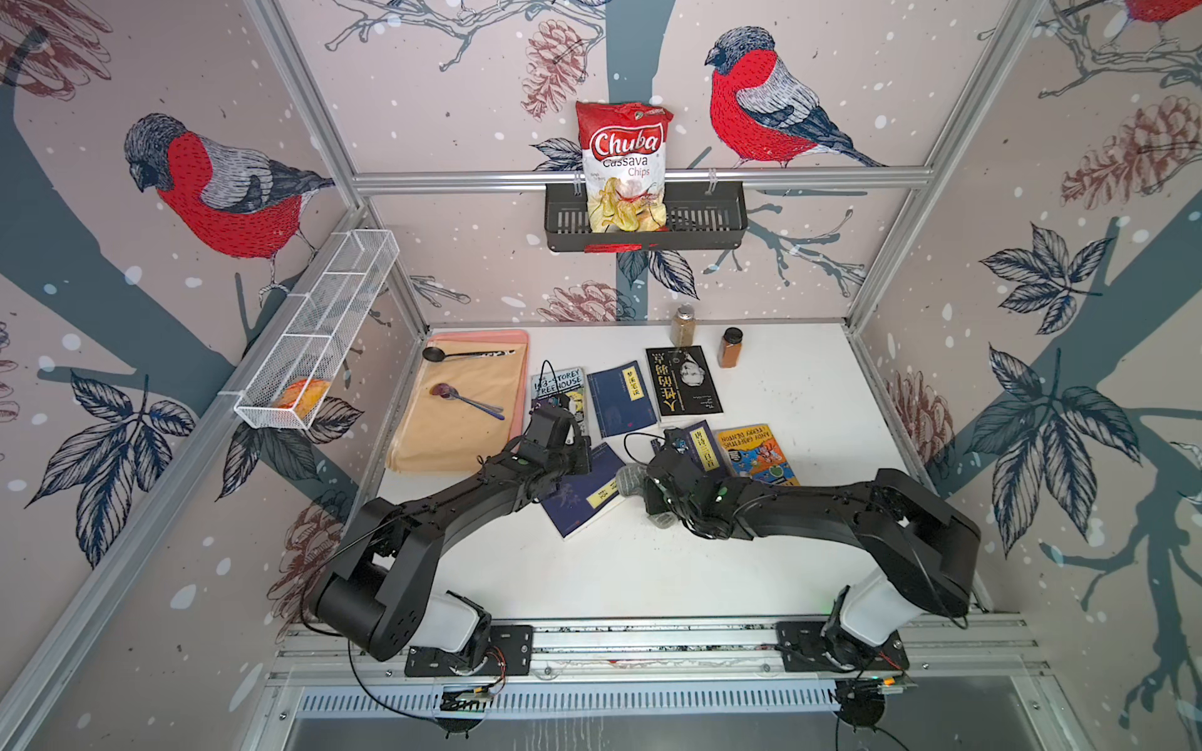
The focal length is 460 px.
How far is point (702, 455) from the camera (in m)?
0.952
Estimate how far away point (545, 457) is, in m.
0.697
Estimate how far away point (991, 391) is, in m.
0.828
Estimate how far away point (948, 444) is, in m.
0.947
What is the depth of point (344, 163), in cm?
90.2
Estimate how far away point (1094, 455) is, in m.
0.660
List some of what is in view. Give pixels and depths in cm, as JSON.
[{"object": "black Chinese paperback book", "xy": [683, 384], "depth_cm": 108.5}, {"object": "glass jar brown spice", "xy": [684, 321], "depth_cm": 112.0}, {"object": "purple spoon", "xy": [443, 390], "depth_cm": 108.5}, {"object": "glass jar orange spice", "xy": [730, 347], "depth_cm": 108.4}, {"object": "orange packet in shelf", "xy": [303, 396], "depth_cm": 65.6}, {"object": "black spoon", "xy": [433, 353], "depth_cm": 115.6}]
